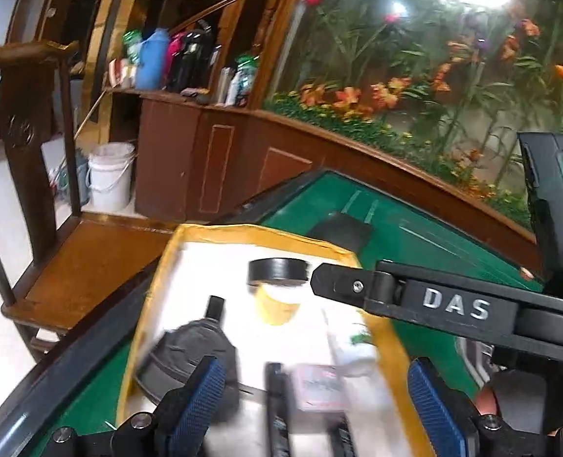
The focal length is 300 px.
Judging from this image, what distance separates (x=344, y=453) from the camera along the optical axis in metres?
0.150

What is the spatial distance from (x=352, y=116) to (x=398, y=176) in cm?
34.2

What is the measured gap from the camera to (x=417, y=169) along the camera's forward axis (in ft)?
3.983

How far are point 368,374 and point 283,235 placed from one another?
153 mm

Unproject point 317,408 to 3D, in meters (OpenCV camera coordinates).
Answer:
(0.019, 0.100, 0.145)

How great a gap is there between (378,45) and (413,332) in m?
1.281

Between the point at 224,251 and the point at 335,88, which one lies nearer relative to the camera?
the point at 224,251

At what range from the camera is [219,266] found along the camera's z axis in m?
0.284

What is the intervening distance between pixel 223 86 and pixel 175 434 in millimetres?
1534

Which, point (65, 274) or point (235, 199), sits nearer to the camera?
point (65, 274)

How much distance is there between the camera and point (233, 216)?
15.80 inches

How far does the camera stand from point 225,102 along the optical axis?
140.1cm

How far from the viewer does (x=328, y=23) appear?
3.801 feet

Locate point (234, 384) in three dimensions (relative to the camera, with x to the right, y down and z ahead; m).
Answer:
(-0.028, 0.085, 0.149)

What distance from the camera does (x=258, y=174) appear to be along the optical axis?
1485mm

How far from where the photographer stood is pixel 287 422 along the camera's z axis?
0.482 ft

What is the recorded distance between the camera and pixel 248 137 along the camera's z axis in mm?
1427

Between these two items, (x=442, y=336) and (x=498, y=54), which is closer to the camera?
(x=442, y=336)

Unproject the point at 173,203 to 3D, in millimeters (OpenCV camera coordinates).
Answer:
(-588, -153, 1572)

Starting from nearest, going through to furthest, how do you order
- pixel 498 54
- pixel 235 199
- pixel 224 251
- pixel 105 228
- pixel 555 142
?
pixel 555 142 → pixel 224 251 → pixel 105 228 → pixel 498 54 → pixel 235 199

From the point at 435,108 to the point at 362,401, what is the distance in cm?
130.0

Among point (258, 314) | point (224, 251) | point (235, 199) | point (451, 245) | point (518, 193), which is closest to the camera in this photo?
point (258, 314)

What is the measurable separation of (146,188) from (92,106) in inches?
31.64
